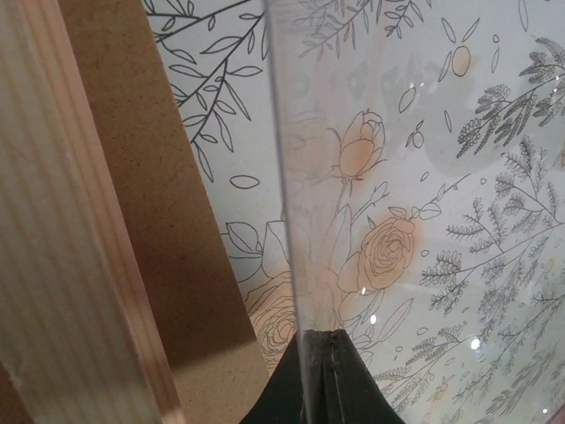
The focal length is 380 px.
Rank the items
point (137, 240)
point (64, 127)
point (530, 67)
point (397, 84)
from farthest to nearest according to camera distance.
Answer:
point (530, 67)
point (397, 84)
point (137, 240)
point (64, 127)

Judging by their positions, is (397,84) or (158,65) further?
(397,84)

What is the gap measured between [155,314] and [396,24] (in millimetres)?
93

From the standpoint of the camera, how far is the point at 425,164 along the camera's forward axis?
0.121 meters

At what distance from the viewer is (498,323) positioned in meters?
0.188

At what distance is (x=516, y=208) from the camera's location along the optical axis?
162 mm

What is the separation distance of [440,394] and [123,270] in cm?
17.3

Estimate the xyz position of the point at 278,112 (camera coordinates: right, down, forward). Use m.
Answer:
(-0.001, -0.023, 0.089)

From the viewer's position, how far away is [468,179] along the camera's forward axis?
0.446 ft

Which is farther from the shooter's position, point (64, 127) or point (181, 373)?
point (181, 373)

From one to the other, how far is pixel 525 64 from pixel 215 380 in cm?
14.9

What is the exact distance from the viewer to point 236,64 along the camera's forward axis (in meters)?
0.081

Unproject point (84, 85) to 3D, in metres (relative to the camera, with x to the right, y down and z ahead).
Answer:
(-0.032, -0.020, 0.064)

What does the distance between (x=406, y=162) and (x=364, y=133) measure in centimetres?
2.1

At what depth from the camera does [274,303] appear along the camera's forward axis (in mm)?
106

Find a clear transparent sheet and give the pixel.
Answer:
(431, 222)

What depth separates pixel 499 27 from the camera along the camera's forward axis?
0.120 metres

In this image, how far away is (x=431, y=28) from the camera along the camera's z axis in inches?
4.12
